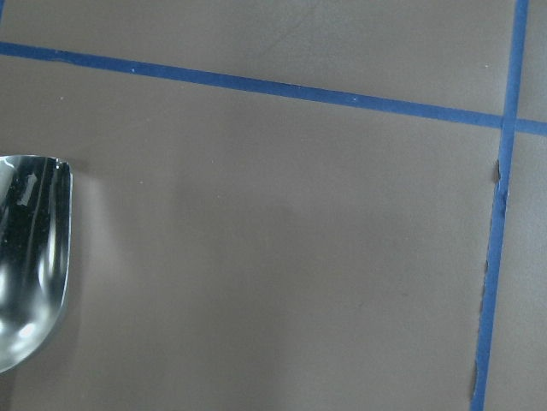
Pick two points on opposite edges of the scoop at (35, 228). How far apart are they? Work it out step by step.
Physical size ≈ 13.8 cm
Opposite edges: (35, 156), (35, 351)
Apparent size = 351 − 156 = 195 px
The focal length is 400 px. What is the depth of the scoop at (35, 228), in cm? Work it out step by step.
Depth = focal length × physical size / apparent size = 400 × 13.8 / 195 = 28.3 cm
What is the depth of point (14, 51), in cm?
30.2
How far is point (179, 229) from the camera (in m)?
0.295
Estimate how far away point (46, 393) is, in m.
0.285
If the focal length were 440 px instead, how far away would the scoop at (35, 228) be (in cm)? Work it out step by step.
Depth = focal length × physical size / apparent size = 440 × 13.8 / 195 = 31.1 cm
